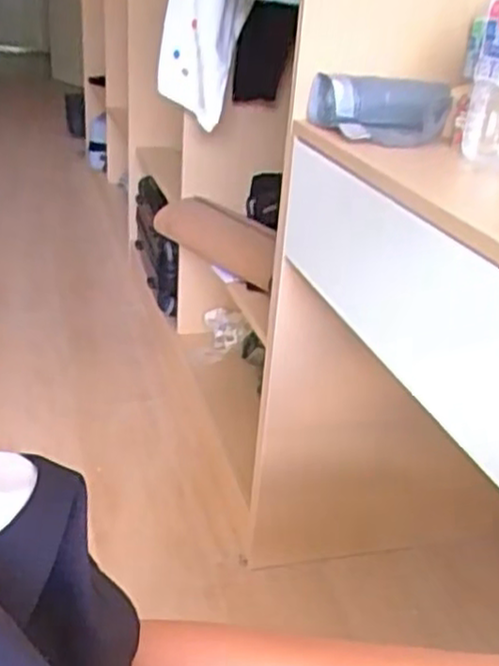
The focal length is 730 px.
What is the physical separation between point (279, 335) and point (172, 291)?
3.039ft

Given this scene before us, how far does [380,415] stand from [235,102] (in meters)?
1.005

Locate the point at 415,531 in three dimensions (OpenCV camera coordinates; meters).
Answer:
(0.312, 0.370, 1.330)

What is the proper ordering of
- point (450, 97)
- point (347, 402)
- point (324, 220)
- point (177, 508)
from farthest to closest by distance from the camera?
point (177, 508)
point (347, 402)
point (324, 220)
point (450, 97)

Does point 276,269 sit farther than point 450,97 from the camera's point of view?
Yes

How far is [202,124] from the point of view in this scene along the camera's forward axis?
5.635 feet

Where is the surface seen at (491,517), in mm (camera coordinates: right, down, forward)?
(440, 334, 1286)

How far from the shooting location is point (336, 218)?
3.413 feet

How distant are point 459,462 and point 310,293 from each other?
42.0cm

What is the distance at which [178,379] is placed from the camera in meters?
1.956

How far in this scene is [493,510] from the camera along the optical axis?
4.208 feet

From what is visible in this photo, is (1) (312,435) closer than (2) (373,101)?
No

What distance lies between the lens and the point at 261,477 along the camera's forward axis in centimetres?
136.4

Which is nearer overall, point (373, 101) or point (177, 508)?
point (373, 101)

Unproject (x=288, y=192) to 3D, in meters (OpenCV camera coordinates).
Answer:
(0.056, -0.196, 1.048)

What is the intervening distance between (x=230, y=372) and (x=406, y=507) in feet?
2.008

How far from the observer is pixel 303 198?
103.0 centimetres

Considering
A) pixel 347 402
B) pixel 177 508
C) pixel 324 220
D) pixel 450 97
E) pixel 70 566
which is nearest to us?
pixel 70 566

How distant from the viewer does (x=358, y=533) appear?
1.355 metres

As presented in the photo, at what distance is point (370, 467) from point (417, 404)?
0.527 feet

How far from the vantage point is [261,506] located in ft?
4.523

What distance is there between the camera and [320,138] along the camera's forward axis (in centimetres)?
96.7

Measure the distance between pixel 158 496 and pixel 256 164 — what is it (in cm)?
78.4
